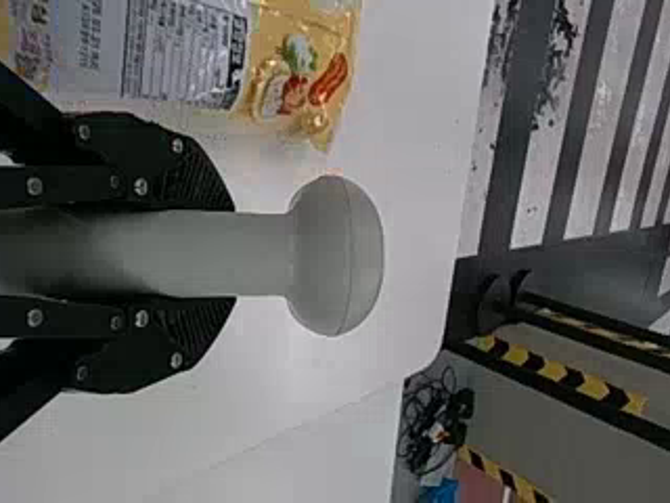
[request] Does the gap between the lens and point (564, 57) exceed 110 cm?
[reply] Yes
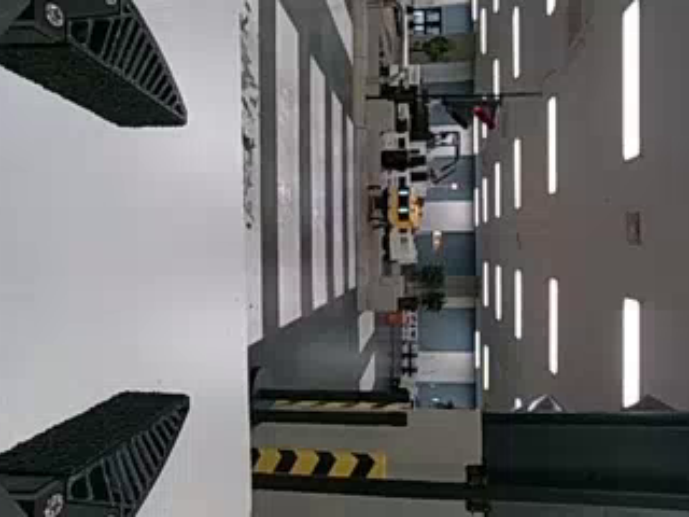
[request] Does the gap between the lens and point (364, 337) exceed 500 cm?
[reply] Yes
